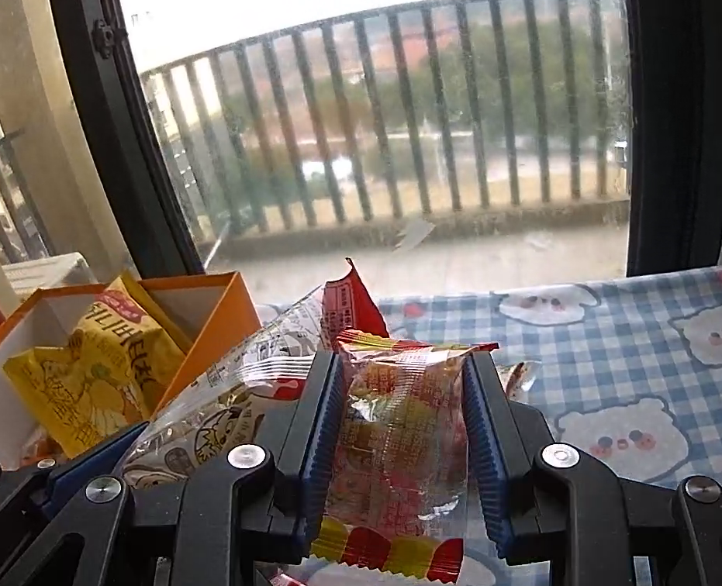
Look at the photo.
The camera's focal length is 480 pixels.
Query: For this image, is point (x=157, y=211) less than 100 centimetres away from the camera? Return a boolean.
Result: true
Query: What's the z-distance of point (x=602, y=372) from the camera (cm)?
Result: 36.1 centimetres
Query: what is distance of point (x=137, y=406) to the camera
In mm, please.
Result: 341 millimetres
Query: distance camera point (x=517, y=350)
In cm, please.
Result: 41.1 centimetres
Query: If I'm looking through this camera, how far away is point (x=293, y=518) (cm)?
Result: 7.5 centimetres
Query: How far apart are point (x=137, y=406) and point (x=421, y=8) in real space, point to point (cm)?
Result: 54.4 centimetres
